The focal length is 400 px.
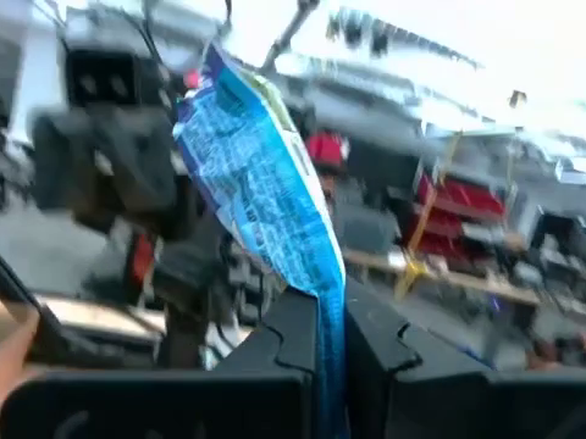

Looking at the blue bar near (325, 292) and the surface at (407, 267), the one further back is the surface at (407, 267).
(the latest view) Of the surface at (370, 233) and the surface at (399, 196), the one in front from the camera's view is the surface at (370, 233).
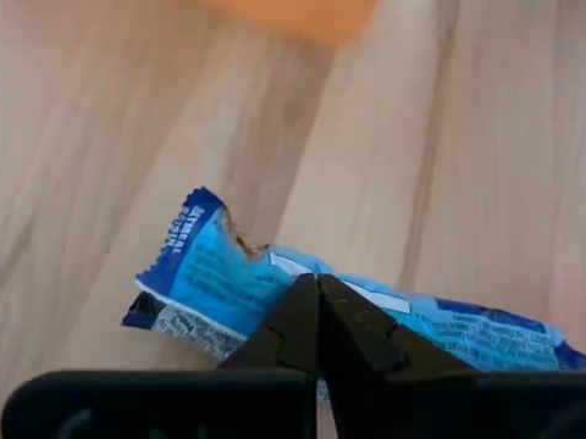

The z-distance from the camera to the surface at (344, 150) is 0.14 metres.
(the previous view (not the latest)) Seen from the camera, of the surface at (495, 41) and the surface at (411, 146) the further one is the surface at (411, 146).
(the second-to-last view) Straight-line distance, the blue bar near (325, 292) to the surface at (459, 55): 4.71 metres.
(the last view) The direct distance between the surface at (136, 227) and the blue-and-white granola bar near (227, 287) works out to 0.04 metres.
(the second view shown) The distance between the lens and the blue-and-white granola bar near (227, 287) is 0.10 metres.
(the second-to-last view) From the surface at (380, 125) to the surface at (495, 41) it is 1.36 metres.
